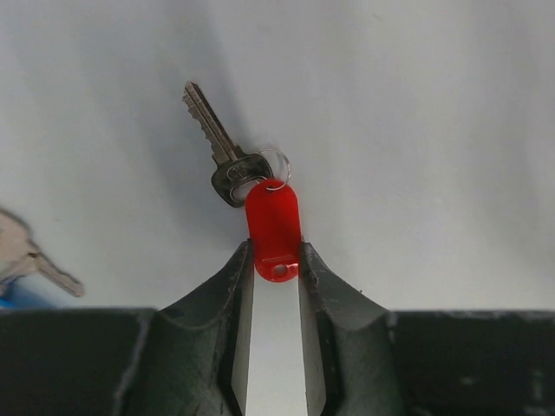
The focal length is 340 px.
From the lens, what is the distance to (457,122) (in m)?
0.134

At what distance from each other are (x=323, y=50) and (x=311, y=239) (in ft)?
0.254

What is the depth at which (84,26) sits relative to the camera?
122 millimetres

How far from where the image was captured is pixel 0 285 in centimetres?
15.7

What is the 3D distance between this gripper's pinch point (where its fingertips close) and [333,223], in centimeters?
2.8

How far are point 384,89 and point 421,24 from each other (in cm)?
2.5

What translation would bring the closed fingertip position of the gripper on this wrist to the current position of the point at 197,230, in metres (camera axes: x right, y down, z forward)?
(-0.035, -0.009, 0.002)

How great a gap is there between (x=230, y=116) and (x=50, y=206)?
89 millimetres

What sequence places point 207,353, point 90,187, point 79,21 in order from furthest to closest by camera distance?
1. point 90,187
2. point 79,21
3. point 207,353

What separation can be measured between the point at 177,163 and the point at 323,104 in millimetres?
64

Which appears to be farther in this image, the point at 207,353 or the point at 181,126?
the point at 181,126

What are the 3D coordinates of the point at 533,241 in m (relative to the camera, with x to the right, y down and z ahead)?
(0.116, 0.014, 0.153)

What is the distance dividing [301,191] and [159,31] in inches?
3.21

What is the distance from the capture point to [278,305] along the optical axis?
0.166m

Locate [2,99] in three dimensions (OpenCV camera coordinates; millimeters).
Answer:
(-109, -43, 131)

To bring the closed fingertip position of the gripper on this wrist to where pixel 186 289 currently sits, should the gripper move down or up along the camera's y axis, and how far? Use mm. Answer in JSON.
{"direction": "down", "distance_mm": 20}

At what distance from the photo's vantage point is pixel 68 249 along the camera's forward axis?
15.4 cm

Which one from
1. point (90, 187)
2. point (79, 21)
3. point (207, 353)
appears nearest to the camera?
point (207, 353)

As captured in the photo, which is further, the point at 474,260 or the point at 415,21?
the point at 474,260

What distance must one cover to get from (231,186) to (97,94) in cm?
6.3

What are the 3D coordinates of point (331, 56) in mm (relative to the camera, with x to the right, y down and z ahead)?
(19, -57, 126)

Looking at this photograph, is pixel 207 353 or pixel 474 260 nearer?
pixel 207 353

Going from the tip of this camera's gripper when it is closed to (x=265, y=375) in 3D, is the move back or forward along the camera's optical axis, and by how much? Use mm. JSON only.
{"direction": "forward", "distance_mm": 33}

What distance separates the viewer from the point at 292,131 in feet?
0.445

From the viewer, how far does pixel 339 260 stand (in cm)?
15.7

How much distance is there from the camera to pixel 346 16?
0.121m

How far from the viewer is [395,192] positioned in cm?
14.5
